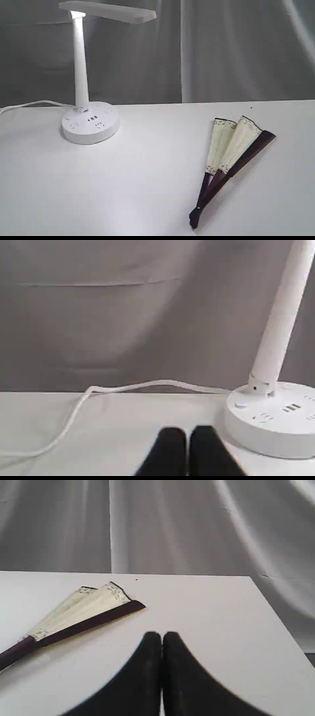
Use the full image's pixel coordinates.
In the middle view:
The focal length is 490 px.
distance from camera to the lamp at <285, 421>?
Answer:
0.559 m
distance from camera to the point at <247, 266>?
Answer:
1.357 m
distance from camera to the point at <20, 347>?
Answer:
1.481 m
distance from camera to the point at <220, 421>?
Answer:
0.626 m
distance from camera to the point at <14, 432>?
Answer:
0.606 m
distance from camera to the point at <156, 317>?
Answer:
1.416 m
